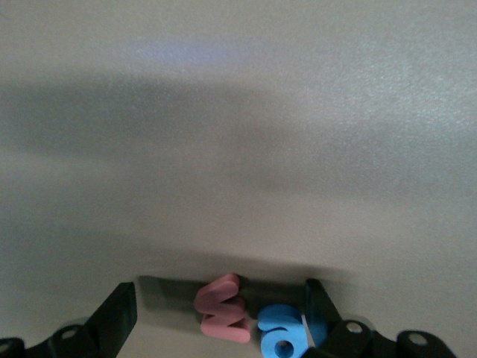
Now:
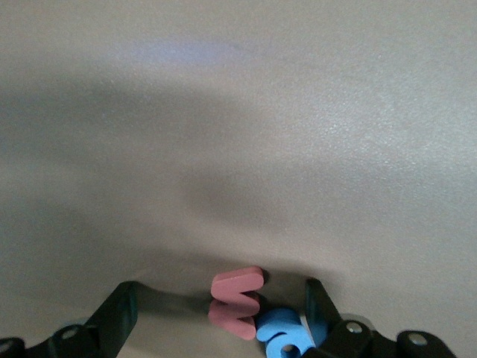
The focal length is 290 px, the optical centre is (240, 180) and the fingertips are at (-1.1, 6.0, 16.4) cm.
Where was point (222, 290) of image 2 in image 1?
[204, 301]
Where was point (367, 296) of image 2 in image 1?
[372, 295]
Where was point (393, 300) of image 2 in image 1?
[402, 298]
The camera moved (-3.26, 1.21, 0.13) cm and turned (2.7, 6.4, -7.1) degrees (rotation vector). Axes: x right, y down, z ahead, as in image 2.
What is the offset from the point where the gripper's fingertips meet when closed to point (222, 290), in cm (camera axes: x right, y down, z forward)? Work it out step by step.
Match in image 1: (204, 301)
Lens distortion: small
Without the rotation = (204, 301) rotated by (-2.7, -6.4, 7.1) degrees = (153, 313)
Parallax in x = 153 - 222 = -69 px
Pixels from centre = 153 - 240 = -87 px
Depth = (focal length × move right - pixels from centre × move ahead) / parallax = (290 × (-3.26) - (-87) × 0.13) / (-69) = (-945.4 - (-11.31)) / (-69) = -934.09 / (-69) = 13.5 cm
Right of the camera = (x - centre x) × depth / focal length = (222 - 240) × 13.5 / 290 = -0.8 cm
Down from the camera = (y - centre y) × depth / focal length = (290 - 180) × 13.5 / 290 = 5.1 cm
Offset = (right, down, depth) - fingertips = (-0.8, 5.1, 13.5) - (-1.1, 6.0, 16.4) = (0.3, -0.9, -2.9) cm
Between the fingers? maybe
